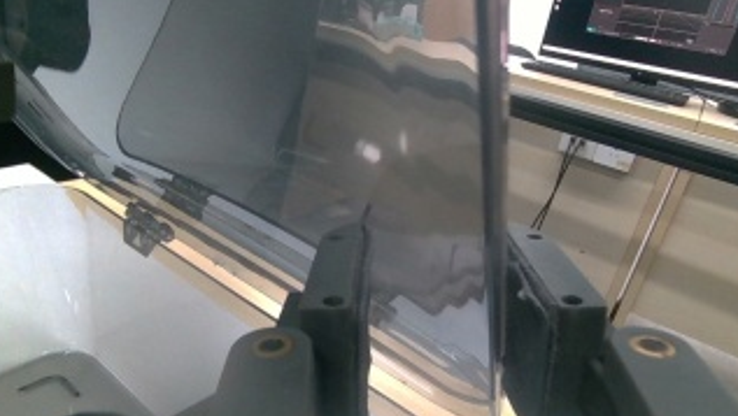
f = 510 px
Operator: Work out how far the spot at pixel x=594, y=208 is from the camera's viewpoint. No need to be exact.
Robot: Somewhere near 1.23 m.
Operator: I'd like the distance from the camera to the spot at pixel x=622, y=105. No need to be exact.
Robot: About 1.11 m from the camera.
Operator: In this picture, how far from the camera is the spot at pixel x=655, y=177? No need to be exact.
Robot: About 1.14 m from the camera.
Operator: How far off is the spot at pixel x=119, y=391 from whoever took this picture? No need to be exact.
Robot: I'd say 0.26 m.
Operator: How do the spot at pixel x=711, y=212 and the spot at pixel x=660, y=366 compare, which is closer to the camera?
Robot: The spot at pixel x=660, y=366 is nearer.
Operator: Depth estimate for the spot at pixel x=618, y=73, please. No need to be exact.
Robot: It's about 1.45 m away.
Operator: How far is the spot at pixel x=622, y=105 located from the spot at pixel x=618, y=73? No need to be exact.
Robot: About 0.41 m.
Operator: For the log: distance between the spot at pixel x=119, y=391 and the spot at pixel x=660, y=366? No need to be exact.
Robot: roughly 0.27 m
